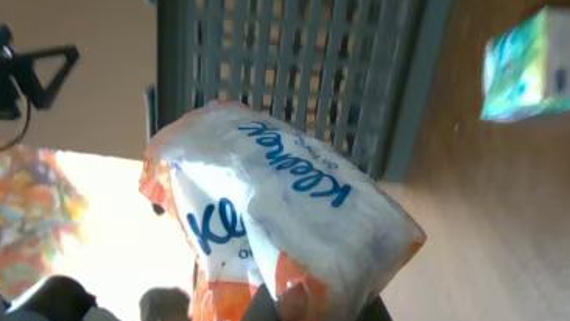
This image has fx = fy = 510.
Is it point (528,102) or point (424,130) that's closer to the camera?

Point (528,102)

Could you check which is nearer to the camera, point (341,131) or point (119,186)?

Point (341,131)

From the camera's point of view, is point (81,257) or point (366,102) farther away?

Point (81,257)

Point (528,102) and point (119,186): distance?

343.5 centimeters

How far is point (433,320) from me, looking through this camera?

44.7 centimeters

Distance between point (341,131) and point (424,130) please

8.5 centimeters

